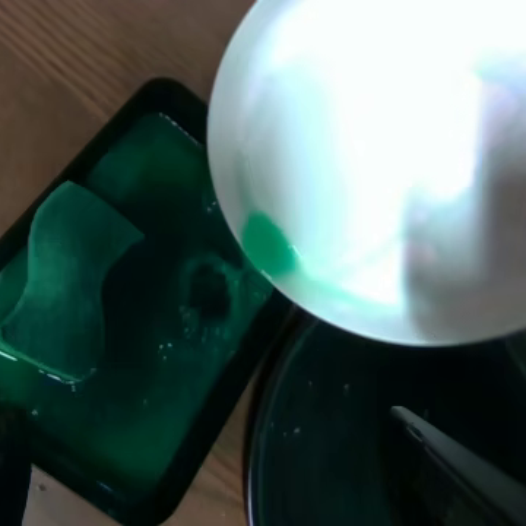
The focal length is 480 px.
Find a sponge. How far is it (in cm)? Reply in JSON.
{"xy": [50, 333], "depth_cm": 29.3}
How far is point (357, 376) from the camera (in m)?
0.399
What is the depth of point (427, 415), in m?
0.418
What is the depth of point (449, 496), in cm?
7.1
